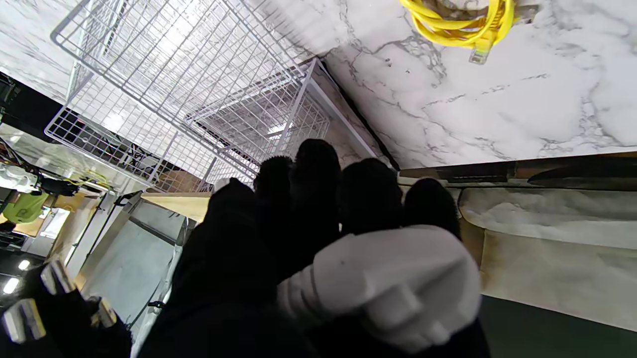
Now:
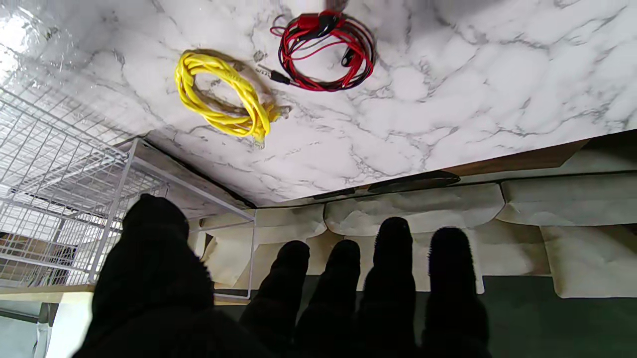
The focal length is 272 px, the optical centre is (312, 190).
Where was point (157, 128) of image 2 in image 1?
[342, 44]
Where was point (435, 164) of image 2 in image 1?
out of view
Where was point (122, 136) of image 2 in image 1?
[301, 56]
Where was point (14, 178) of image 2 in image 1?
[193, 104]
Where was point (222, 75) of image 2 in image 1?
out of view
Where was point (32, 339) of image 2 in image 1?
[169, 257]
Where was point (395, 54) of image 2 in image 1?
out of view
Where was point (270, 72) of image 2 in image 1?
out of view
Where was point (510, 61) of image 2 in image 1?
out of view
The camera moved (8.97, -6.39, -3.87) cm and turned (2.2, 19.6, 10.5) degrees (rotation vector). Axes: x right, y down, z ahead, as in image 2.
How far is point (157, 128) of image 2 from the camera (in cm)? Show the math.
In image 1: (342, 44)
Lens distortion: small
Without the rotation = (342, 44) rotated by (-2.2, -19.6, -10.5) degrees = (221, 58)
Shift in y = 58 - 128 = -70 px
Pixels from centre = 58 - 190 = -132 px
Depth = (focal length * move down - pixels from centre * move ahead) / shift = (272 * (-6.39) - (-132) * (-3.87)) / (-70) = (-1738.08 - 510.84) / (-70) = -2248.92 / (-70) = 32.1 cm
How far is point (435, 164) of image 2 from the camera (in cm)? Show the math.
In image 1: out of view, so can't triangulate
Depth by eye ~ 39.5 cm
